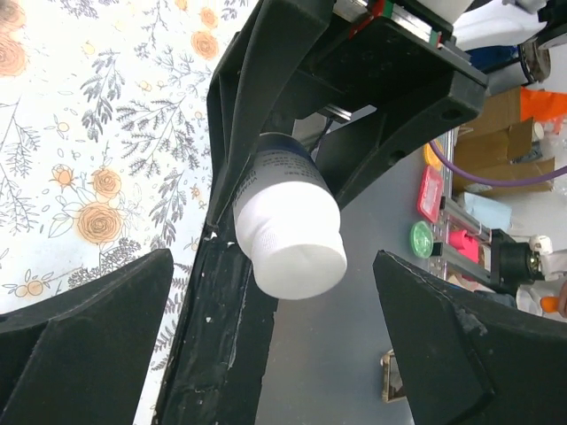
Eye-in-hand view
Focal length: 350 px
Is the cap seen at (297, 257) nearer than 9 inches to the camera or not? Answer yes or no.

yes

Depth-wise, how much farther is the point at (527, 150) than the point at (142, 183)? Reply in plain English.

About 56.1 inches.

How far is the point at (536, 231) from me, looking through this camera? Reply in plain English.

78.1 inches or so.

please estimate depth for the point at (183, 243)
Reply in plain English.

15.5 inches from the camera.

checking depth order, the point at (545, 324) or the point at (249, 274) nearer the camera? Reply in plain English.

The point at (545, 324) is nearer the lens.

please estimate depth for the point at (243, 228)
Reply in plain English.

Its depth is about 6.2 inches.

